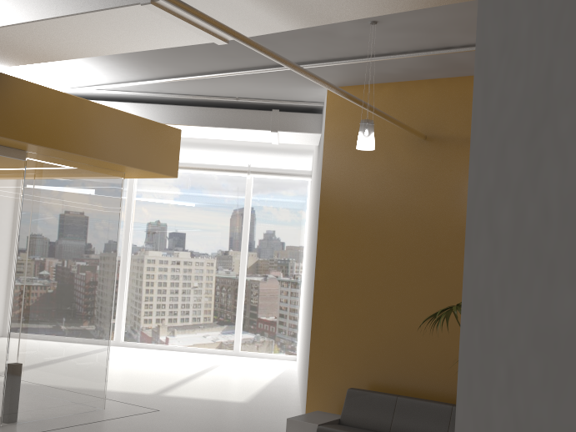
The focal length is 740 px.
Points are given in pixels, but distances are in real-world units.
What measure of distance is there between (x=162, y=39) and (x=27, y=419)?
513 cm

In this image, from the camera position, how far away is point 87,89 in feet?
34.2

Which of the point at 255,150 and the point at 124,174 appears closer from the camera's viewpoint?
the point at 124,174

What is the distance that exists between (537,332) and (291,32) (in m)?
6.87

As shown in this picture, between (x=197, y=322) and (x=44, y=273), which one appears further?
(x=197, y=322)

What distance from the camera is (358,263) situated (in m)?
9.25

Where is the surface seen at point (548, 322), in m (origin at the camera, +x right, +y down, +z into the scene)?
(0.34, 0.14, 1.00)

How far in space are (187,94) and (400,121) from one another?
11.9 feet

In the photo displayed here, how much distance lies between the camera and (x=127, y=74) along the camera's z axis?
9.65 m

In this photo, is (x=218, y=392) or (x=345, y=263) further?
(x=218, y=392)

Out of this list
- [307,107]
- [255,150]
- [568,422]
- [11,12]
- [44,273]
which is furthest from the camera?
[255,150]

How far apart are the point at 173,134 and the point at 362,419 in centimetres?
466

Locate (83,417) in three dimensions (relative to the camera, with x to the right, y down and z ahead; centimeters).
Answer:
(-264, 260, 940)

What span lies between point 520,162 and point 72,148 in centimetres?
817

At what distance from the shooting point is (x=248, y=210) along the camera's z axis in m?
17.7

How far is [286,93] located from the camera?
10.2 m

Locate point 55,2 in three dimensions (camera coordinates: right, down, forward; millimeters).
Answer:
(-1942, -1780, 6070)

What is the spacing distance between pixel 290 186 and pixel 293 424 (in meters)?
9.92

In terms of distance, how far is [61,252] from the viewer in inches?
365

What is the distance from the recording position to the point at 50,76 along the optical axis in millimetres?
9985

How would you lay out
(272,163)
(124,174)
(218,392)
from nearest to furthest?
(124,174) → (218,392) → (272,163)

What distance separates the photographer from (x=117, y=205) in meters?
10.1

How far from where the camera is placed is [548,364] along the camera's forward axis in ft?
3.23
